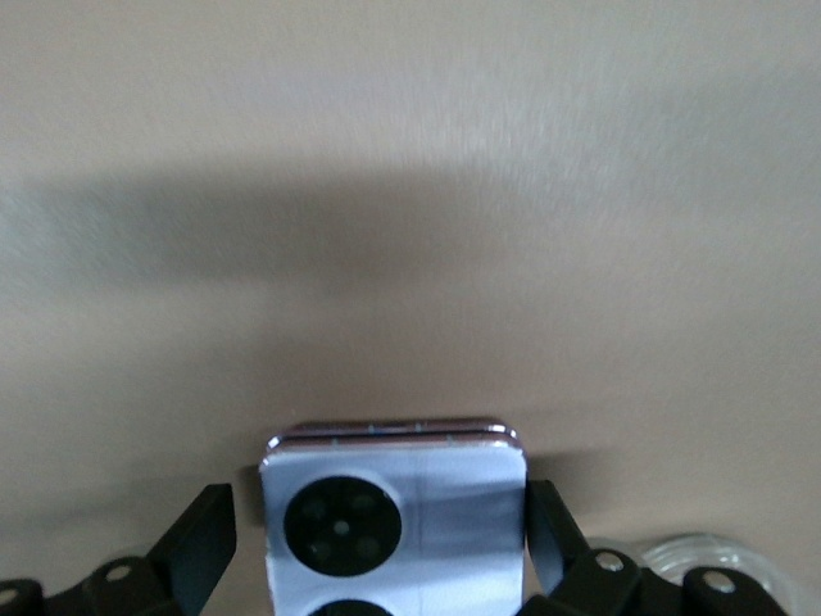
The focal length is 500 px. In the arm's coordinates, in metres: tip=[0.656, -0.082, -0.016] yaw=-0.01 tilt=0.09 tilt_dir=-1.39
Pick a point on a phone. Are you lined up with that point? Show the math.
Phone: pixel (395, 507)
Going straight down, the gripper lands at: (381, 490)
Error right in the image ~ 0.005 m
Error up in the image ~ 0.007 m (measured parallel to the ground, though from here the point appears below the landing spot)
Image right, in the arm's axes = (cos(yaw), sin(yaw)) = (cos(-0.01), sin(-0.01)) = (1.000, -0.010)
Image up, in the arm's axes = (-sin(yaw), cos(yaw)) = (0.010, 1.000)
Move = error right * image right + error up * image up = 0.005 * (1.000, -0.010) + 0.007 * (0.010, 1.000) = (0.005, 0.007) m
Goal = tip + move = (0.656, -0.082) + (0.005, 0.007) = (0.661, -0.075) m
Length of the move = sqrt(0.005**2 + 0.007**2) = 0.009 m
Lined up (within 0.02 m)? 0.009 < 0.02, so yes
